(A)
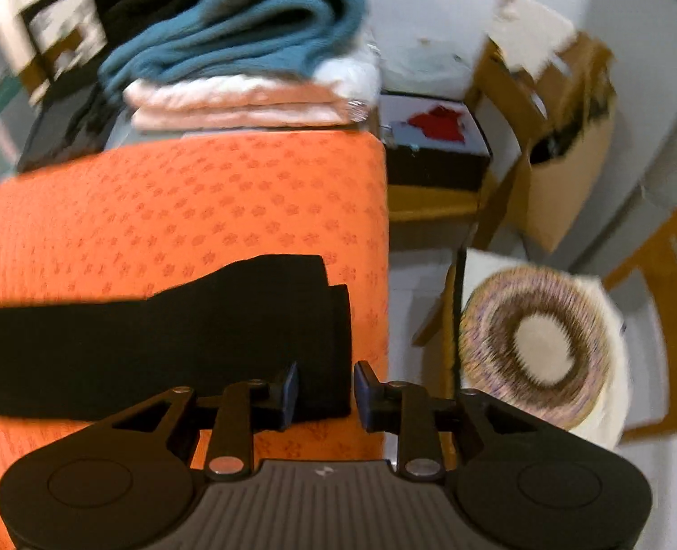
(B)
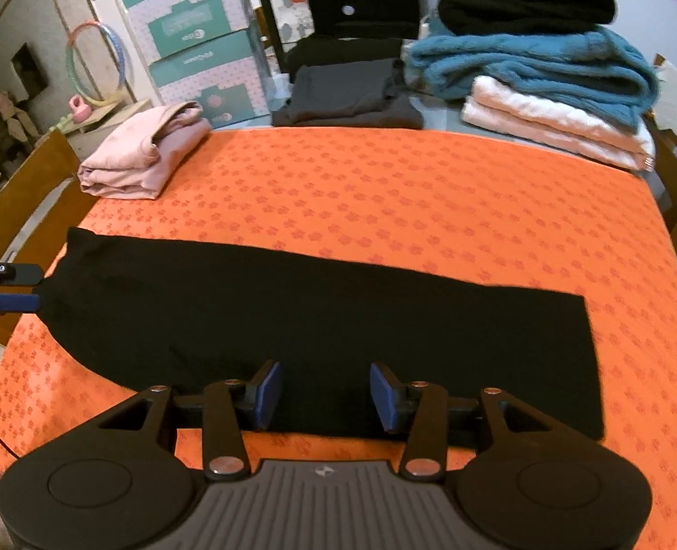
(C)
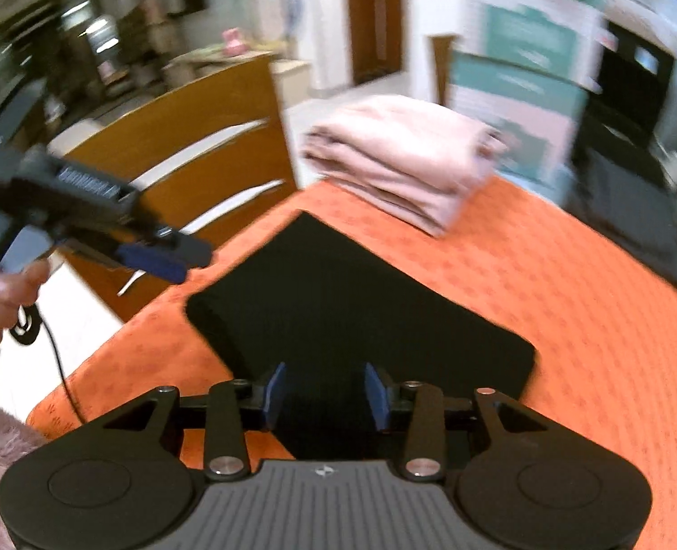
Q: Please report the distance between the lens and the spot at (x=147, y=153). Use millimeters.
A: 399 mm
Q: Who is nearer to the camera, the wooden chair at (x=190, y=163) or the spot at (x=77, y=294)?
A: the wooden chair at (x=190, y=163)
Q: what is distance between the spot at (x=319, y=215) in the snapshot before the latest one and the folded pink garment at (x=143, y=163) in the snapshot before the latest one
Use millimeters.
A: 250 mm
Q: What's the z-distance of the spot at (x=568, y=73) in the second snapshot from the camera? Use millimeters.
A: 268 mm
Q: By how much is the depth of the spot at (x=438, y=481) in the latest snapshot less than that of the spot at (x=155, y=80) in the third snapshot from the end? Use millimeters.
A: 211 mm
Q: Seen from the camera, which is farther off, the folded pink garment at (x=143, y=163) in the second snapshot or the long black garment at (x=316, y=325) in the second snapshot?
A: the folded pink garment
